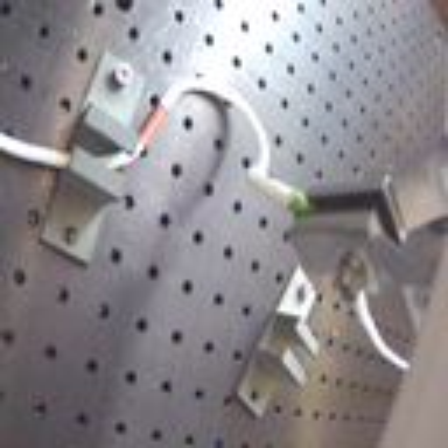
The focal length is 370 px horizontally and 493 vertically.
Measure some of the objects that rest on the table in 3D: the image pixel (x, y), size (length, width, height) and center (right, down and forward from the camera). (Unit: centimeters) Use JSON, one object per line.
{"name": "grey metal bracket", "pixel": [85, 187], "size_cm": [8.9, 3.1, 2.9], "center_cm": [-6.6, -2.9, 18.6]}
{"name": "grey metal bracket", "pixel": [274, 362], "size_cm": [9.0, 3.2, 2.9], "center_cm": [4.8, 6.7, 26.2]}

